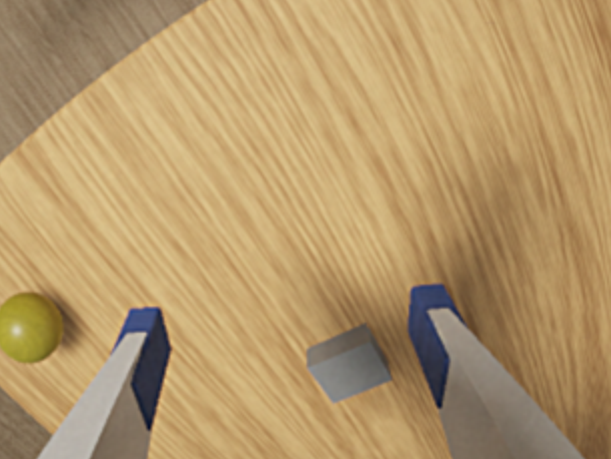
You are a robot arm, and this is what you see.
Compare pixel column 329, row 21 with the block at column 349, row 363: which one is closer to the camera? pixel column 329, row 21
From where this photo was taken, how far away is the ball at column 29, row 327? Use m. around 0.229 metres
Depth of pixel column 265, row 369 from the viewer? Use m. around 0.290 metres
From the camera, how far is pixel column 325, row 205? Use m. around 0.244 metres
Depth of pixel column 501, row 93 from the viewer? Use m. around 0.220 metres
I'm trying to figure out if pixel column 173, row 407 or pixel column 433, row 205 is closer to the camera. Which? pixel column 433, row 205
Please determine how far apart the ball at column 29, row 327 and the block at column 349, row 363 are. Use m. around 0.181 metres
